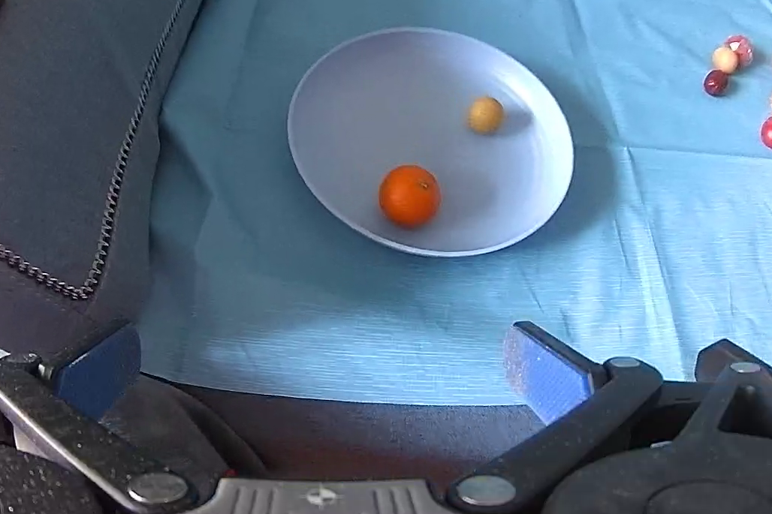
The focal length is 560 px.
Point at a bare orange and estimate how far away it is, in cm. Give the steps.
Pixel: (410, 195)
Opposite edges: (382, 182), (437, 209)
Size in pixels = √((437 − 382)² + (209 − 182)²) = 61 px
Actual size ≈ 3.8 cm
Distance = focal length × actual size / size in pixels = 560 × 3.8 / 61 = 34.9 cm
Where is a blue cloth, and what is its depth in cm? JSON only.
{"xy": [686, 235], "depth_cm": 34.8}
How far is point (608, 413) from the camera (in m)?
0.076
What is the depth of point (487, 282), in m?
0.334
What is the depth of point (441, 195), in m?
0.343
